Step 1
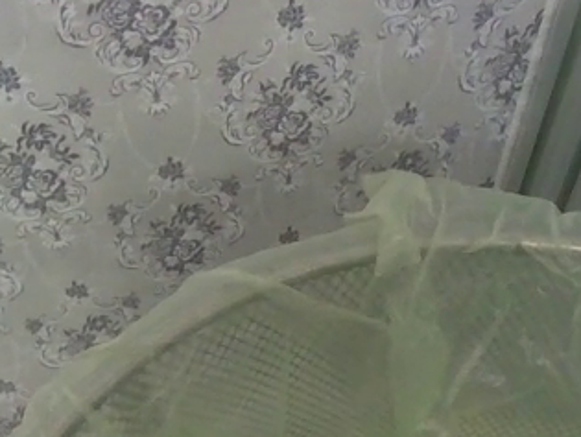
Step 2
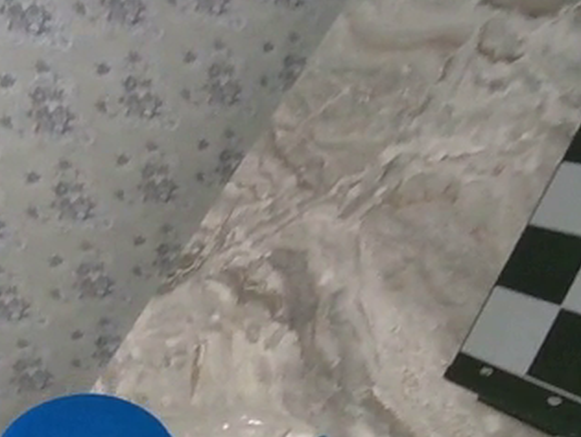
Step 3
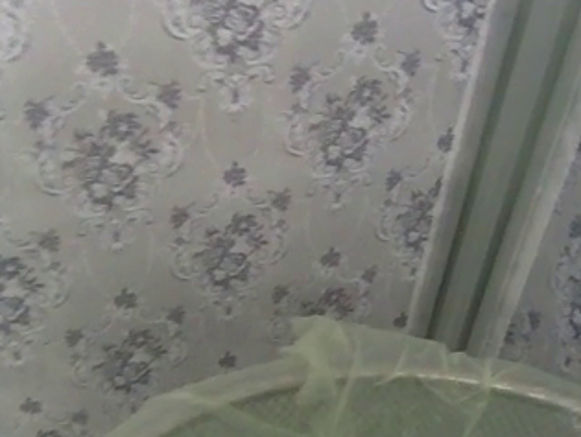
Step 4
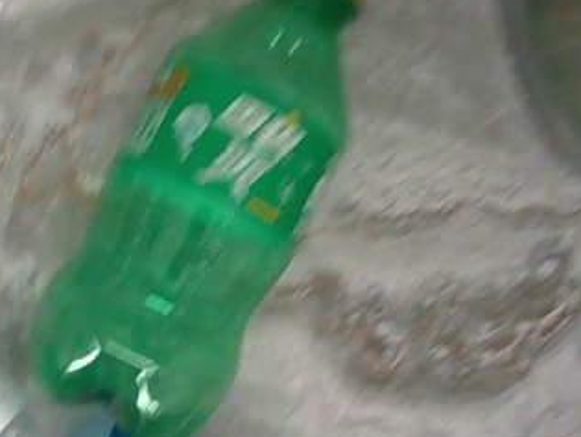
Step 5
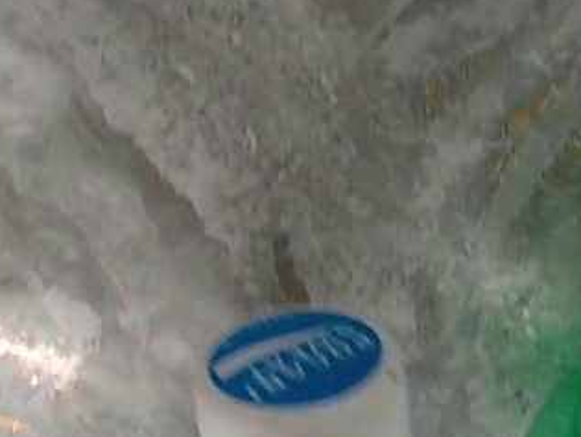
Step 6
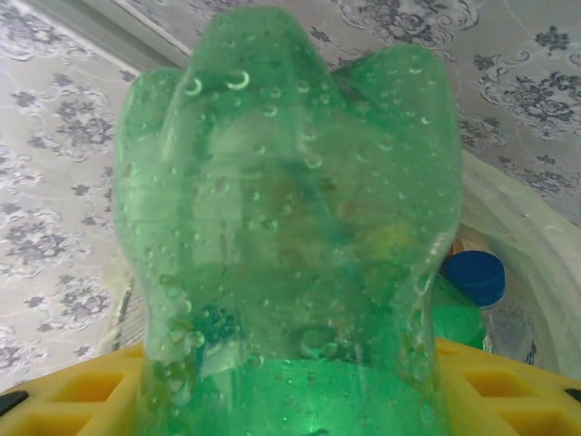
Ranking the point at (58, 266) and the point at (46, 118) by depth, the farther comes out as the point at (58, 266).
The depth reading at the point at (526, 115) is 7.6in.
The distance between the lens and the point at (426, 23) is 6.1in.
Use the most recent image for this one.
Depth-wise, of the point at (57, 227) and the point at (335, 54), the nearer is the point at (335, 54).
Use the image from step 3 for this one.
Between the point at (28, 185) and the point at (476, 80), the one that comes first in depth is the point at (28, 185).
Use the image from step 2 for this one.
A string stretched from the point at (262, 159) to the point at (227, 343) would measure 7.1in.
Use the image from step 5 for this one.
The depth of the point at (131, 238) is 4.8in.
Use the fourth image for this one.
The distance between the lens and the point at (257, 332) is 10.0in.
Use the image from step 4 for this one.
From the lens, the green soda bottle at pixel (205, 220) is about 7.5in away.
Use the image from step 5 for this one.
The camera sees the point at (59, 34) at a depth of 4.3in.
